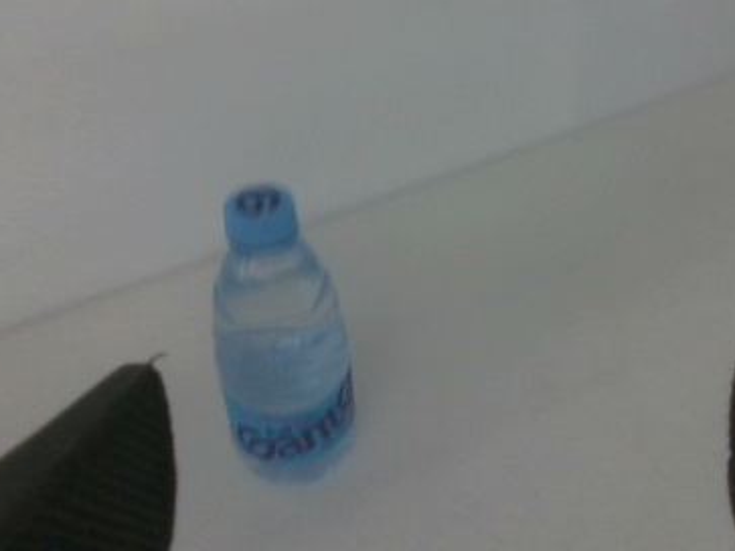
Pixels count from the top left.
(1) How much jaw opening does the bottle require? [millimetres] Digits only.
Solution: 61
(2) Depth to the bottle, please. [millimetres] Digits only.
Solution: 406
